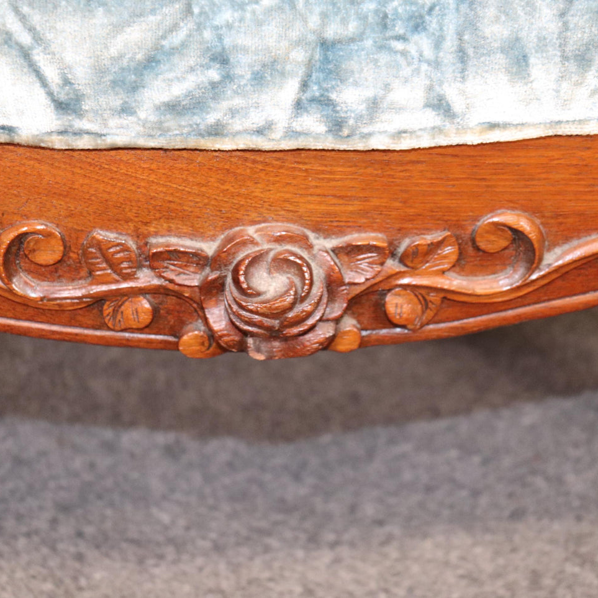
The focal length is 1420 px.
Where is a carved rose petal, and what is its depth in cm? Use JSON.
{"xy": [292, 343], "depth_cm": 46.6}
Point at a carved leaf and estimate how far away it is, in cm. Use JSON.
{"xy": [431, 253], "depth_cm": 45.9}
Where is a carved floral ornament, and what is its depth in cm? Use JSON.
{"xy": [269, 277], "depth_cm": 45.0}
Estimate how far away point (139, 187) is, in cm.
44.0
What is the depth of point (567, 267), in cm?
46.3
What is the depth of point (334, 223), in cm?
44.9
